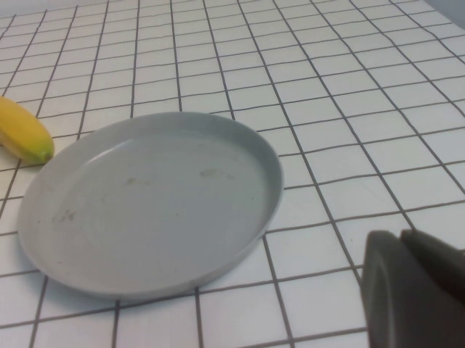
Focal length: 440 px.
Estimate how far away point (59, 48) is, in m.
0.587
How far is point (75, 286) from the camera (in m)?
0.272
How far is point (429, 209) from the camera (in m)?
0.313
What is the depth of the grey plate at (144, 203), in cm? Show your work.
Actual span ≈ 18.9 cm
Opposite edges: (18, 233), (283, 180)
Span in the image = √((283 − 18)² + (233 − 180)²) = 270 px
Distance = focal length × actual span / span in the image = 440 × 18.9 / 270 = 30.8 cm
